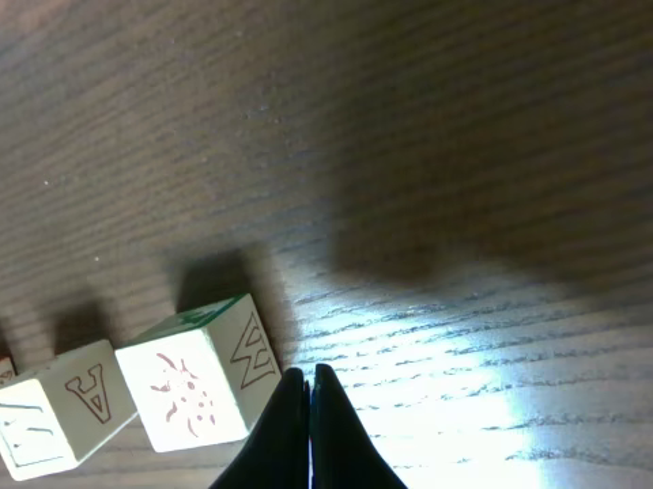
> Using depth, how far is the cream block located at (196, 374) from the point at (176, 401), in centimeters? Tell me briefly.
That's roughly 1.0 cm.
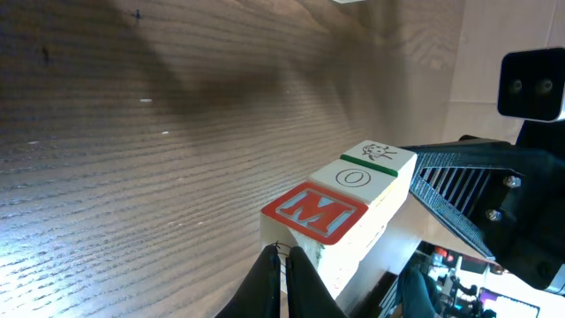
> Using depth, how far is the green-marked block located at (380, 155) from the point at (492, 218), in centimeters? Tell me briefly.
That's roughly 8.1 cm.
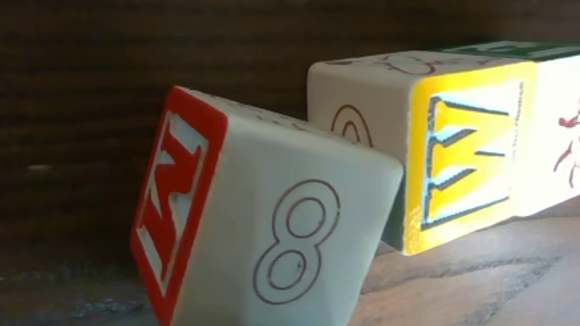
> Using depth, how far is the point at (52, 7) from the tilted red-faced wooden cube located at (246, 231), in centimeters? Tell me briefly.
That's roughly 4.5 cm.
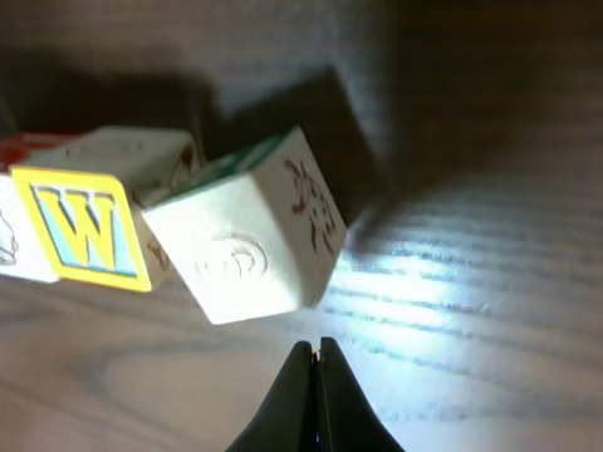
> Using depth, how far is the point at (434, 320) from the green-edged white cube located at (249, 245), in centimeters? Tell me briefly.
That's roughly 6.1 cm.
